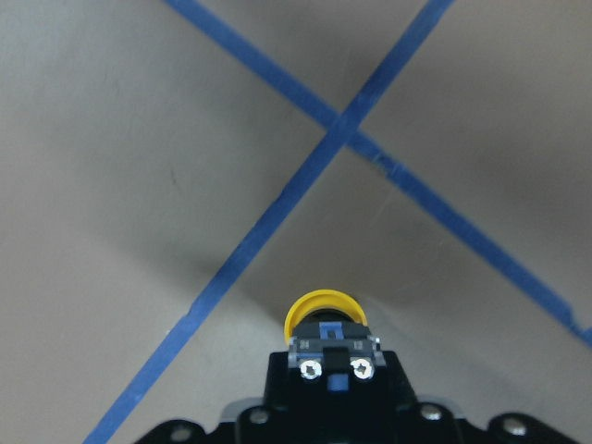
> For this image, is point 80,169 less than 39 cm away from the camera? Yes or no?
Yes
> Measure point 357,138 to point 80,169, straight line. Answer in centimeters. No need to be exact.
14 cm
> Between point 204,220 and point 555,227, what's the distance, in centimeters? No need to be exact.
18 cm
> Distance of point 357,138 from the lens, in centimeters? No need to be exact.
21 cm
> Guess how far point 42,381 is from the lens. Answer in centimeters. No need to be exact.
23 cm
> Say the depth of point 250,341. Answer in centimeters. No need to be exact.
22 cm
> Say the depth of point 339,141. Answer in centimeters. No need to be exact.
21 cm
